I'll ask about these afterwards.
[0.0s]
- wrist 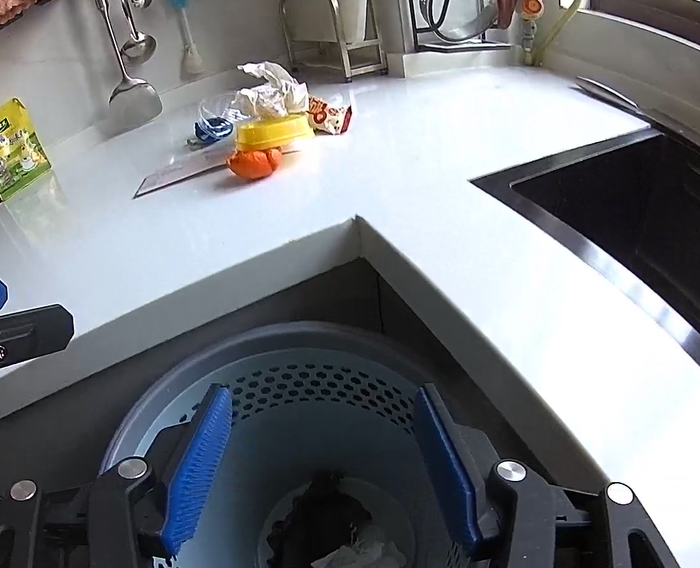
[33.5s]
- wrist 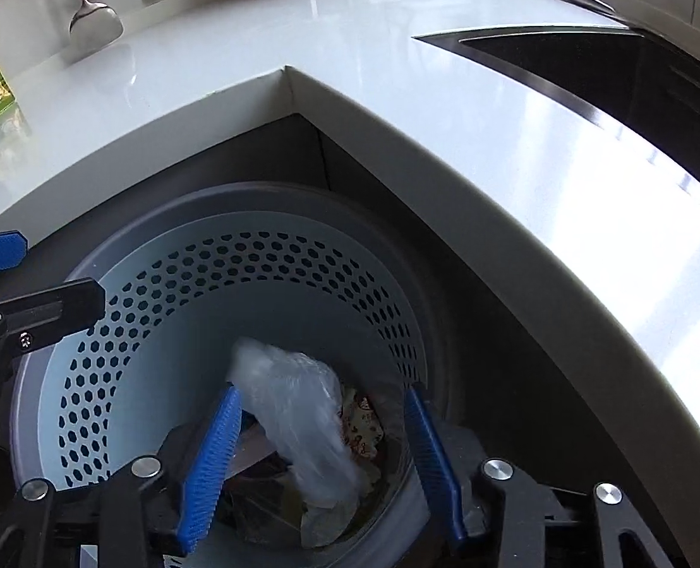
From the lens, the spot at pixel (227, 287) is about thirty-one centimetres away.
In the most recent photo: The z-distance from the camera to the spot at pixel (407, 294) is twenty centimetres.
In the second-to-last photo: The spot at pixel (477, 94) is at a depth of forty-seven centimetres.
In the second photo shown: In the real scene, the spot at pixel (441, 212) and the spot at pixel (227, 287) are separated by twenty-one centimetres, point to point.
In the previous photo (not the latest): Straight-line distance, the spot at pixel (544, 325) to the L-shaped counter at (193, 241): twenty-four centimetres.
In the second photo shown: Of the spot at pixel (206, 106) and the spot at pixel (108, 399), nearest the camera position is the spot at pixel (206, 106).
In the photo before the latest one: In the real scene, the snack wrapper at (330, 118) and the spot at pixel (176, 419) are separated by thirty-three centimetres, point to point.
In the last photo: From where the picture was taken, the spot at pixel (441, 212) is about fifteen centimetres away.
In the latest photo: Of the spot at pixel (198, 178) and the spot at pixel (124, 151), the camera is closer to the spot at pixel (124, 151).
